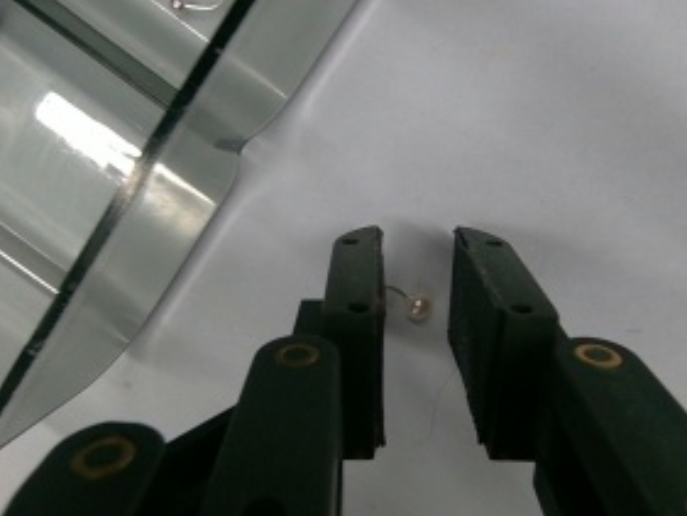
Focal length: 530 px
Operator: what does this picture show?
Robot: A black two-jaw gripper is positioned around a small pearl-like earring on a white surface, with a shiny divided tray at the upper left.
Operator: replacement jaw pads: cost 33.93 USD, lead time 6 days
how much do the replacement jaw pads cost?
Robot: 33.93 USD
Operator: Give me the depth of point (499, 504).
Robot: 12 centimeters.
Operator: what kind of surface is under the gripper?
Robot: A plain white surface
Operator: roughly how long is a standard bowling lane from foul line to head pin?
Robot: It's about 18.3 metres, or 60 feet.
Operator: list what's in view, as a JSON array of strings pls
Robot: ["black gripper jaws", "small bead-like earring with a thin wire", "shiny divided tray", "small wire piece in the tray"]
